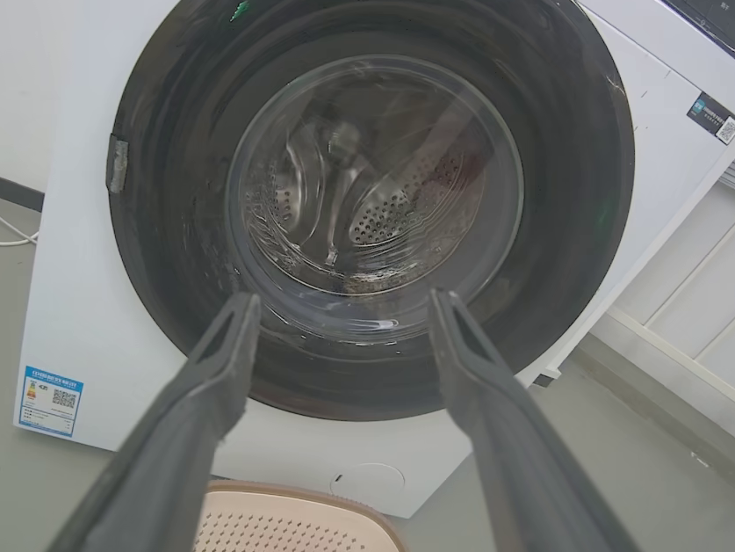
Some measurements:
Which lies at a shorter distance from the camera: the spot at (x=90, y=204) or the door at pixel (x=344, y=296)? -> The spot at (x=90, y=204).
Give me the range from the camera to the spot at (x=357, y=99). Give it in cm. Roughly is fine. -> 42 centimetres.
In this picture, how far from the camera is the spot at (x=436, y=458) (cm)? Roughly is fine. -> 64 centimetres.
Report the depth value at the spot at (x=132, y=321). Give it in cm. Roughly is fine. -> 47 centimetres.
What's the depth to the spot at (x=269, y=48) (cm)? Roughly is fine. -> 34 centimetres.
